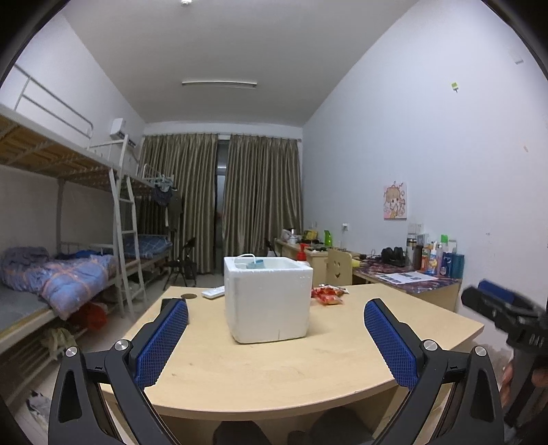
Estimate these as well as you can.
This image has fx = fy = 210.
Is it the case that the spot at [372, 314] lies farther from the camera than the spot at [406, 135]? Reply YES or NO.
NO
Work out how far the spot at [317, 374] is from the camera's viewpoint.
0.9 feet
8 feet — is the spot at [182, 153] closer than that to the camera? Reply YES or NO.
NO
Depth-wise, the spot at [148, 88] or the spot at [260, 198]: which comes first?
the spot at [148, 88]
